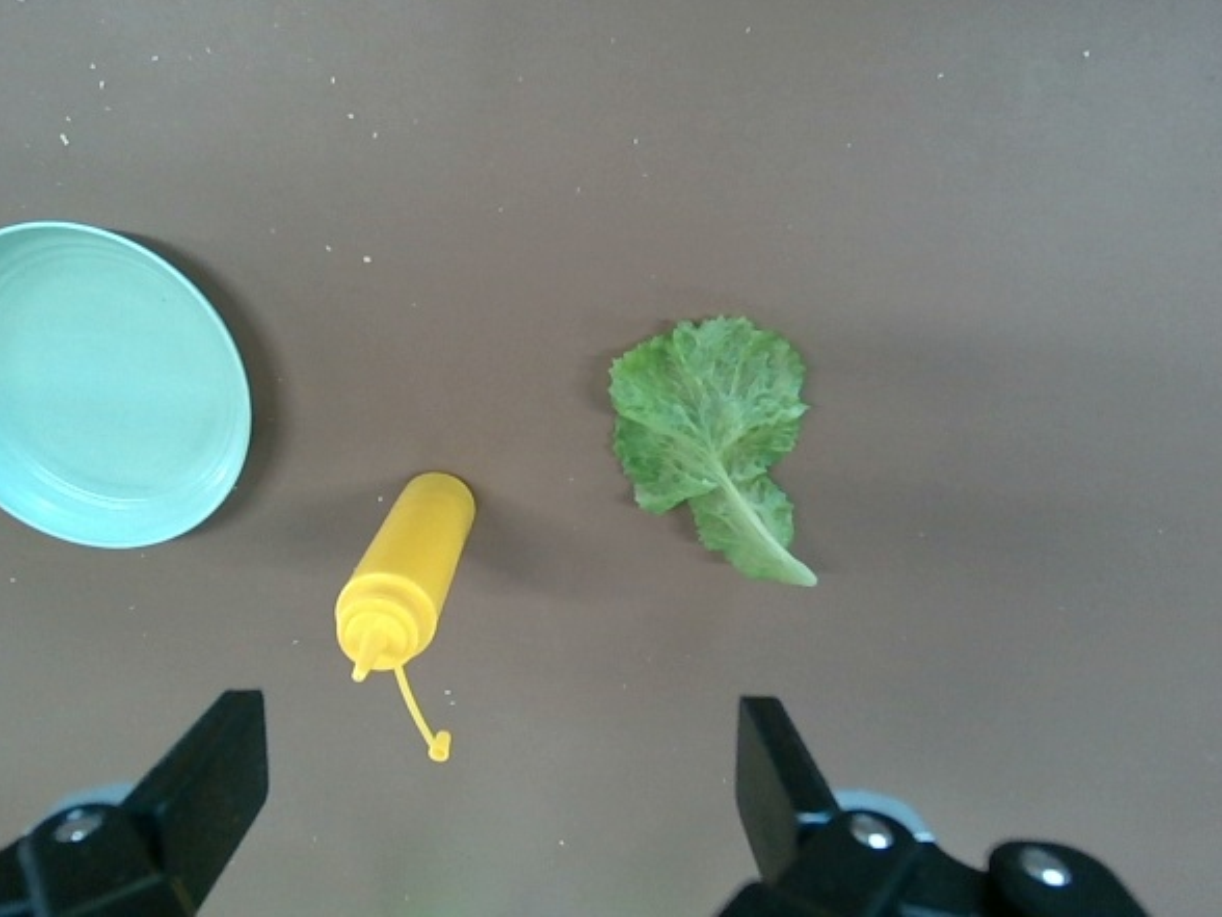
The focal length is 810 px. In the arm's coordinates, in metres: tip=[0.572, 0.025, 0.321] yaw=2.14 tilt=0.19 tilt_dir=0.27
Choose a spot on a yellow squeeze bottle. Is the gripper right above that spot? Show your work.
Yellow squeeze bottle: pixel (387, 606)
Spot straight below the gripper: (567, 363)
Error right in the image ≈ -0.076 m
Error up in the image ≈ -0.078 m
Image right, in the arm's axes = (cos(yaw), sin(yaw)) = (cos(2.14), sin(2.14)) = (-0.539, 0.842)
Image up, in the arm's axes = (-sin(yaw), cos(yaw)) = (-0.842, -0.539)
Move = error right × image right + error up × image up = -0.076 × (-0.539, 0.842) + (-0.078) × (-0.842, -0.539) = (0.107, -0.022) m
Goal = tip + move = (0.572, 0.025) + (0.107, -0.022) = (0.679, 0.003) m
Distance to move = √(0.107² + (-0.022)²) = 0.109 m
Lined up (within 0.02 m)? 0.109 ≥ 0.02, so no
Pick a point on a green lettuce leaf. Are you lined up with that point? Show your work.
Green lettuce leaf: pixel (707, 406)
Spot straight below the gripper: (567, 363)
Error right in the image ≈ 0.080 m
Error up in the image ≈ -0.020 m
Image right, in the arm's axes = (cos(yaw), sin(yaw)) = (cos(2.14), sin(2.14)) = (-0.539, 0.842)
Image up, in the arm's axes = (-sin(yaw), cos(yaw)) = (-0.842, -0.539)
Move = error right × image right + error up × image up = 0.080 × (-0.539, 0.842) + (-0.020) × (-0.842, -0.539) = (-0.026, 0.078) m
Goal = tip + move = (0.572, 0.025) + (-0.026, 0.078) = (0.546, 0.103) m
Distance to move = √((-0.026)² + 0.078²) = 0.082 m
Lined up (within 0.02 m)? 0.082 ≥ 0.02, so no
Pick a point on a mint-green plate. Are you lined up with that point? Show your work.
Mint-green plate: pixel (84, 381)
Spot straight below the gripper: (567, 363)
Error right in the image ≈ -0.296 m
Error up in the image ≈ -0.009 m
Image right, in the arm's axes = (cos(yaw), sin(yaw)) = (cos(2.14), sin(2.14)) = (-0.539, 0.842)
Image up, in the arm's axes = (-sin(yaw), cos(yaw)) = (-0.842, -0.539)
Move = error right × image right + error up × image up = -0.296 × (-0.539, 0.842) + (-0.009) × (-0.842, -0.539) = (0.167, -0.244) m
Goal = tip + move = (0.572, 0.025) + (0.167, -0.244) = (0.739, -0.219) m
Distance to move = √(0.167² + (-0.244)²) = 0.296 m
Lined up (within 0.02 m)? 0.296 ≥ 0.02, so no
